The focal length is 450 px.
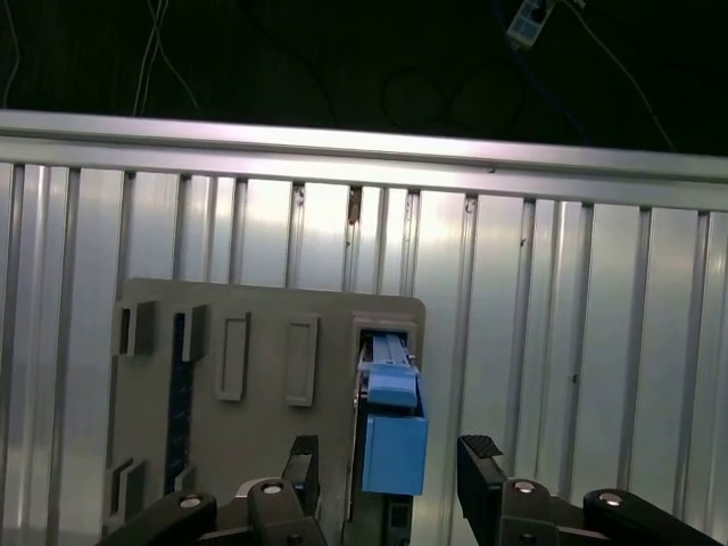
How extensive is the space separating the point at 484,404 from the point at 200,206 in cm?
24.1

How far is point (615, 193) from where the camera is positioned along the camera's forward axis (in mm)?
307

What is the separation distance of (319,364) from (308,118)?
949mm

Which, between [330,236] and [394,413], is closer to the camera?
[394,413]

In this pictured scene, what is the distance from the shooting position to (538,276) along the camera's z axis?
0.312 m

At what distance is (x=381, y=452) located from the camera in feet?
0.501

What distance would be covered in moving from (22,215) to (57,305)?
70mm

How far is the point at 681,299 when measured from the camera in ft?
1.013

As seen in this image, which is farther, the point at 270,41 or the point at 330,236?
the point at 270,41

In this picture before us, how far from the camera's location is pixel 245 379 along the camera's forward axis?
0.995ft

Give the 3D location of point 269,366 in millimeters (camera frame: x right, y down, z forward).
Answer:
(-62, 60, 305)

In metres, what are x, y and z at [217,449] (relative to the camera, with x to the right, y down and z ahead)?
(-0.098, 0.118, 0.308)

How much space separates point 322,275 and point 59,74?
124.4cm

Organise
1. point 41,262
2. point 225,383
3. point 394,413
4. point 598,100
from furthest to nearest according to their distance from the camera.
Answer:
point 598,100 → point 41,262 → point 225,383 → point 394,413

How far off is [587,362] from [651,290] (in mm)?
66

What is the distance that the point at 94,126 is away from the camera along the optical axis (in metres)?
0.315

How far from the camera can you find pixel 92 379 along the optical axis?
318mm

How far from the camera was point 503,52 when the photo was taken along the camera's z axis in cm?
111.0

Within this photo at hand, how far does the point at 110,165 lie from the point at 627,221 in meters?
0.363

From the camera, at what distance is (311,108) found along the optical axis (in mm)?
1128

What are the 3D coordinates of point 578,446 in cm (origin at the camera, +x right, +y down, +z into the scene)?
(15.1, 11.7, 31.1)

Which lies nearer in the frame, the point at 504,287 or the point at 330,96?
the point at 504,287

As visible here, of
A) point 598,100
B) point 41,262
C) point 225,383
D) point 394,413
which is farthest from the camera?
point 598,100
